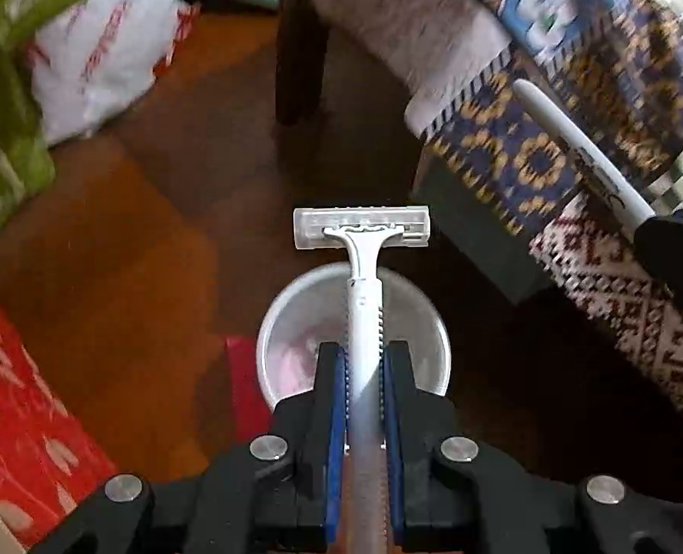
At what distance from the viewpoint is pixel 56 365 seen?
0.572 meters

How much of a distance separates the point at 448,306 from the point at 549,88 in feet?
1.302

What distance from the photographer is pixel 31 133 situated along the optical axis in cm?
58.3

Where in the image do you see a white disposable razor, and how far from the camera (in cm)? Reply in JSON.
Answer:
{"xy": [363, 272], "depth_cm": 13.2}

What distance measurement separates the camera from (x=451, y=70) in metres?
0.301

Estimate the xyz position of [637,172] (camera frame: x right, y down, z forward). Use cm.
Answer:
(22.4, -7.6, 30.1)

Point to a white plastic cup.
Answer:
[287, 327]

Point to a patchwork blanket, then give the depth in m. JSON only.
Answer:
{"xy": [635, 51], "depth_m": 0.275}

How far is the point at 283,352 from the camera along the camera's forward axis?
0.533m

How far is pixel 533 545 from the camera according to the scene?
2.17 inches

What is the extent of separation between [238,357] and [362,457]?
525 millimetres

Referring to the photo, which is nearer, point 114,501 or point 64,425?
point 114,501

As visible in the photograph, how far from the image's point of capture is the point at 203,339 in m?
0.616

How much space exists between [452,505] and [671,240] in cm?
10.3

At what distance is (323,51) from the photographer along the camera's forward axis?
23.28 inches

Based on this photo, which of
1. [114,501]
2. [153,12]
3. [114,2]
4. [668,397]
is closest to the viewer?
[114,501]

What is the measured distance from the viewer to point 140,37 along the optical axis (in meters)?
0.646

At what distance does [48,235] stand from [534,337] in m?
0.756

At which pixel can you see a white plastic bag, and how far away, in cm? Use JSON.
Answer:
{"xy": [106, 51], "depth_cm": 61.3}

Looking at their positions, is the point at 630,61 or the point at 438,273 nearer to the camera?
the point at 630,61

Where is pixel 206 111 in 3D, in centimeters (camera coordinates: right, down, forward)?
(-23.0, -27.4, 73.6)
